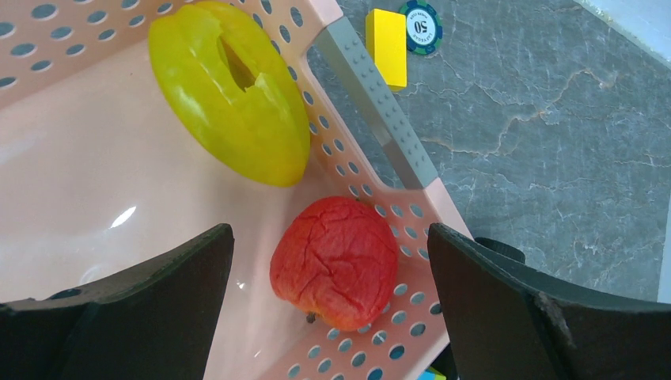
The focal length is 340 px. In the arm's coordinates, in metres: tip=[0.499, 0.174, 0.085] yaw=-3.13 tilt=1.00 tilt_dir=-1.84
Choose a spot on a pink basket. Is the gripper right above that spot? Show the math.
Pink basket: at (115, 188)
Where the gripper would land: (314, 227)
Gap right in the picture ≈ -0.092 m
Gap up in the picture ≈ 0.019 m
Picture right, in the arm's axes = (cos(yaw), sin(yaw)) = (cos(-3.13), sin(-3.13)) = (-1.000, -0.012)
Picture up, in the arm's axes = (-sin(yaw), cos(yaw)) = (0.012, -1.000)
Move = gap right × picture right + gap up × picture up = -0.092 × (-1.000, -0.012) + 0.019 × (0.012, -1.000) = (0.092, -0.018) m
New position = tip + move = (0.499, 0.174) + (0.092, -0.018) = (0.591, 0.156) m
Length of the move = √(0.092² + (-0.018)²) = 0.094 m
Lined up (within 0.02 m)? 0.094 ≥ 0.02, so no
